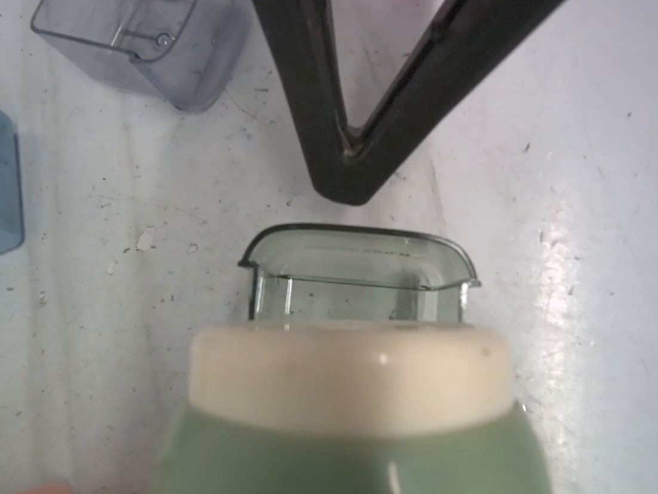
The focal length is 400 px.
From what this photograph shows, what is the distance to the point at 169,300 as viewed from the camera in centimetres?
13.6

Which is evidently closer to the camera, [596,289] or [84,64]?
[596,289]

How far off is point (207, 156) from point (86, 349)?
0.243 feet

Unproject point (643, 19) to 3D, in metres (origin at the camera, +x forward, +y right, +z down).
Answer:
(0.139, 0.110, -0.074)

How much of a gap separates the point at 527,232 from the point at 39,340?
0.543 feet

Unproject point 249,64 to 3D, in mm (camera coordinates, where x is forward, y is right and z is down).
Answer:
(154, -30, -64)

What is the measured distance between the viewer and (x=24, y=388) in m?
0.135

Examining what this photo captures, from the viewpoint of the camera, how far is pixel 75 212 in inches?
5.83

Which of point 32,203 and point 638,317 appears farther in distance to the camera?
point 32,203

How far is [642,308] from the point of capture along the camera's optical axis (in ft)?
0.387

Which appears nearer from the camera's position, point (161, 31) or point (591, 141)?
point (591, 141)

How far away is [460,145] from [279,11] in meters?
0.082

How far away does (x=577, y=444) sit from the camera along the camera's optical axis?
112mm

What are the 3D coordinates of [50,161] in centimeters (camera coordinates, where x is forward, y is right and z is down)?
(15.4, -10.5, -3.0)

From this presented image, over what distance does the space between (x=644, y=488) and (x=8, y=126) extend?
0.765 feet

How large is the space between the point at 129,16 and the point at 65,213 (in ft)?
0.259

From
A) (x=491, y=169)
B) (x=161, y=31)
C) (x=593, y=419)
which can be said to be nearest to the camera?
(x=593, y=419)

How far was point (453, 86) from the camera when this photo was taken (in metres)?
0.082

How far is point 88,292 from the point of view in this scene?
140 millimetres

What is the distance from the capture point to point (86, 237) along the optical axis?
145 mm

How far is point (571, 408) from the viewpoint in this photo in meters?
0.114

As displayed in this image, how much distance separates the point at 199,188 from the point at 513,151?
0.108 metres

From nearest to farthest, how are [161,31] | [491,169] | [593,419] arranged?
[593,419]
[491,169]
[161,31]
